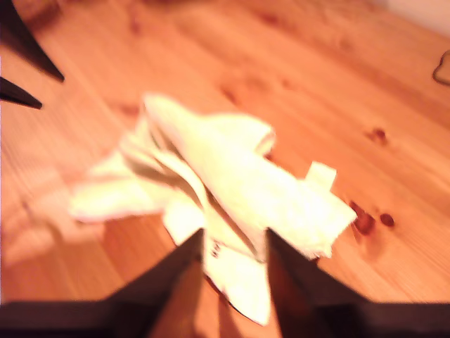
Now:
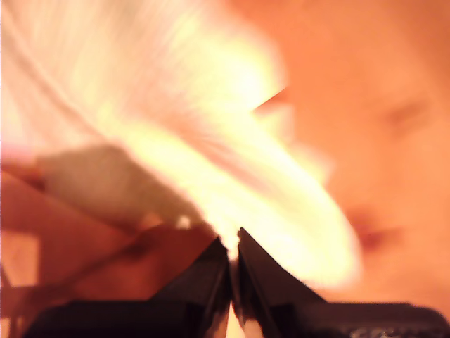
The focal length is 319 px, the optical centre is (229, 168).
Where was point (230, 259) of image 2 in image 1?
moved
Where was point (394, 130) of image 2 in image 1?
[375, 144]
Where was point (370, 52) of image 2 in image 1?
[341, 97]
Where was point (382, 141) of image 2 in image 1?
[367, 153]
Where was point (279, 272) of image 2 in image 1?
on the gripper
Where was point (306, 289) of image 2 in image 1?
on the gripper
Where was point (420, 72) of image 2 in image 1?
[388, 100]
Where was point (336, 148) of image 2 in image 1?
[329, 165]
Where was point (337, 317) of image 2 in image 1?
on the gripper
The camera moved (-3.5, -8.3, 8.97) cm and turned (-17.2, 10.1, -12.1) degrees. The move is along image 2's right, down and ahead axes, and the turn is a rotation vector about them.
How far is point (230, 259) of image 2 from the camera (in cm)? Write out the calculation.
Match in image 1: it moved, so can't triangulate
Depth by eye ≈ 11.4 cm
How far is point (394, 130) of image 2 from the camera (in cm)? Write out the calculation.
Match in image 1: (375, 144)
Lens distortion: small
Corrected for the turn = (375, 144) rotated by (17.2, -10.1, 12.1) degrees = (329, 74)
Disparity in x = 329 − 394 = -65 px
Pixels from centre = 329 − 229 = 100 px
Depth = (focal length × move right − pixels from centre × move ahead) / disparity = (319 × (-3.5) − 100 × 8.97) / (-65) = (-1116.5 − 897) / (-65) = -2013.5 / (-65) = 31.0 cm
